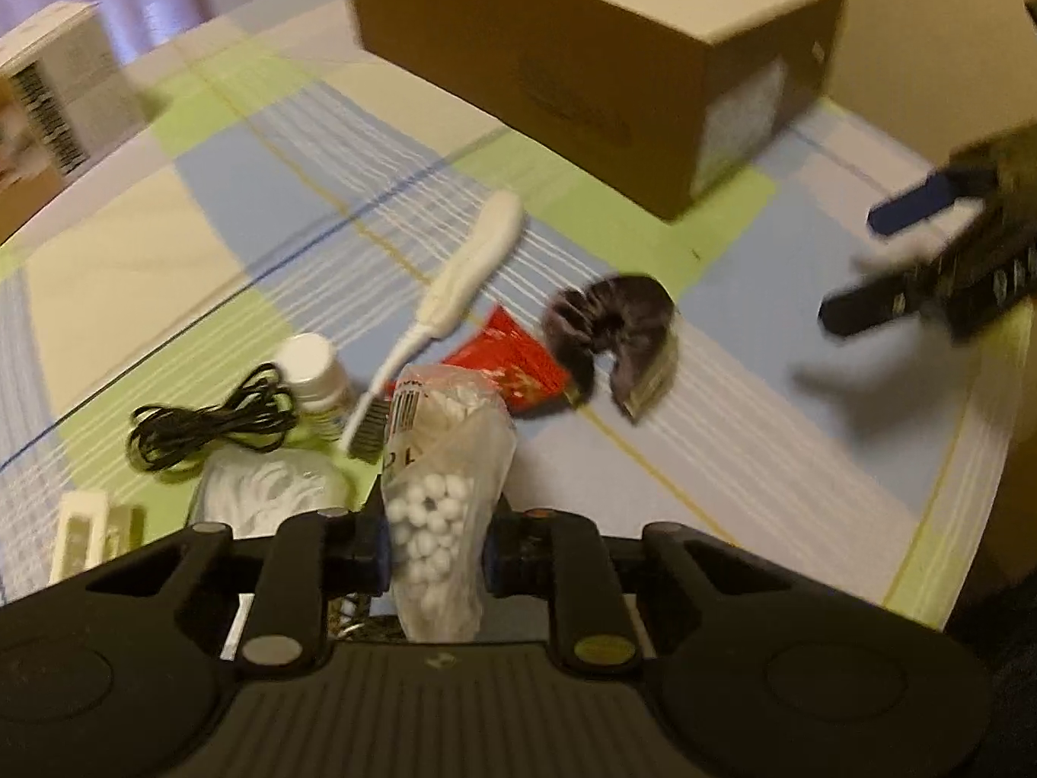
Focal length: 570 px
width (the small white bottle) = 2.4 centimeters
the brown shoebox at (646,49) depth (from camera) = 23.7 centimeters
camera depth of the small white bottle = 21.9 centimeters
